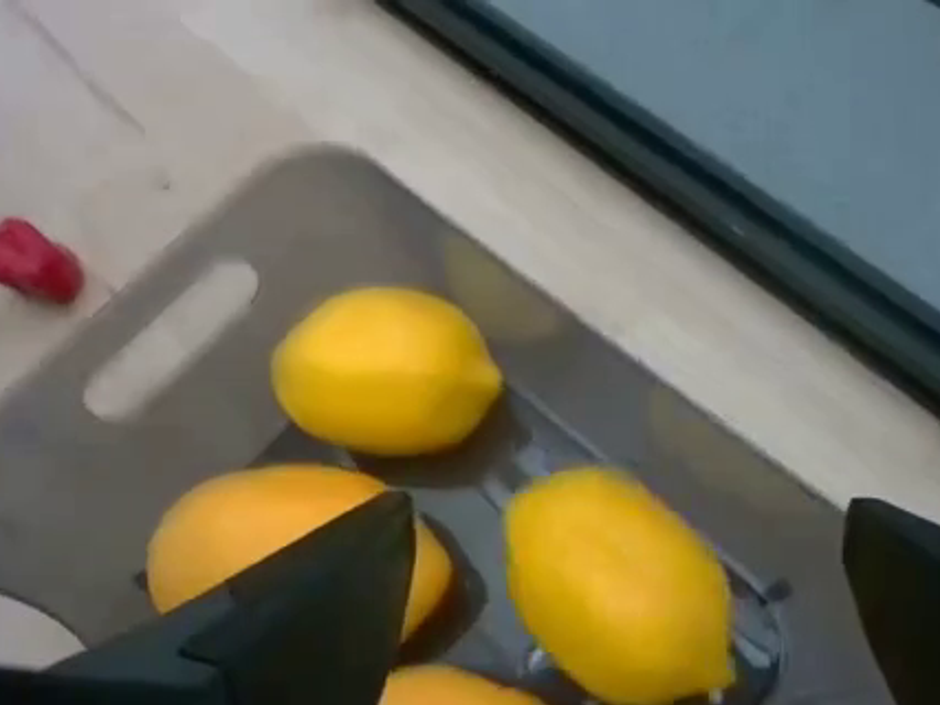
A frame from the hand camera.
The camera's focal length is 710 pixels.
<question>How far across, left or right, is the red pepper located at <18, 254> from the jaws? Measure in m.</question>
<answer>0.220 m to the left</answer>
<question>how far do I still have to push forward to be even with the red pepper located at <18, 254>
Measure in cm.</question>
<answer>17.3 cm</answer>
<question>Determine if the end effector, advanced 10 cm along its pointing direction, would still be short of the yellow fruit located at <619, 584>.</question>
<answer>Nope</answer>
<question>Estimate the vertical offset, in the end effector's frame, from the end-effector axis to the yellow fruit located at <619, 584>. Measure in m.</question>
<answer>0.045 m down</answer>
